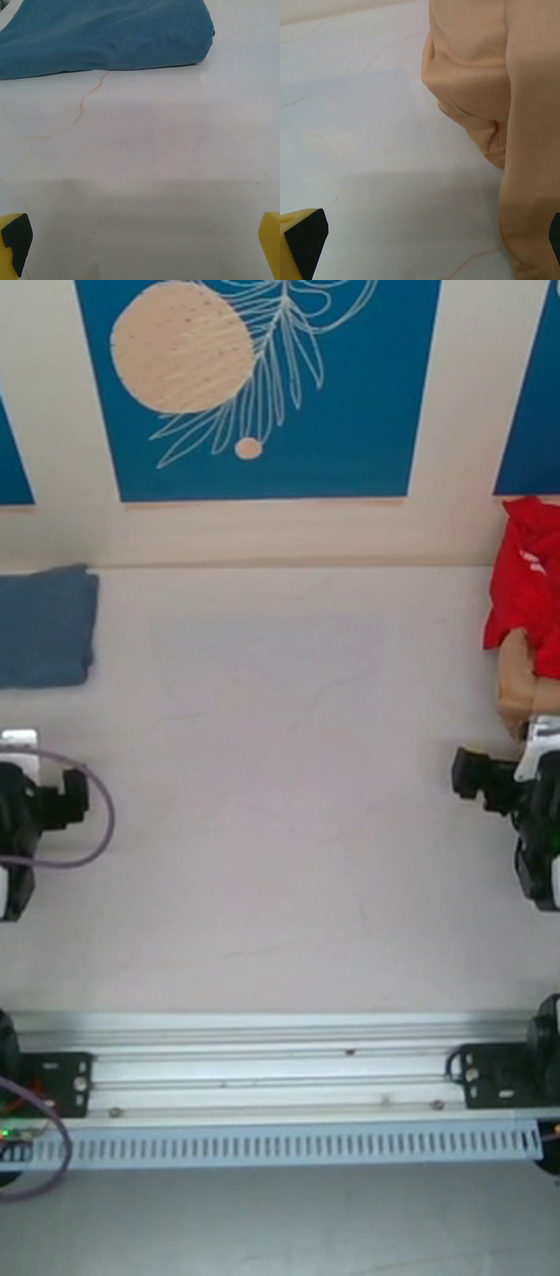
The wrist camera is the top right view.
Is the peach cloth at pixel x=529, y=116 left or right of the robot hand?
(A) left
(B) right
B
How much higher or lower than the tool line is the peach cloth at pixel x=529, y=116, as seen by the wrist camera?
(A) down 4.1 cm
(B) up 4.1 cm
B
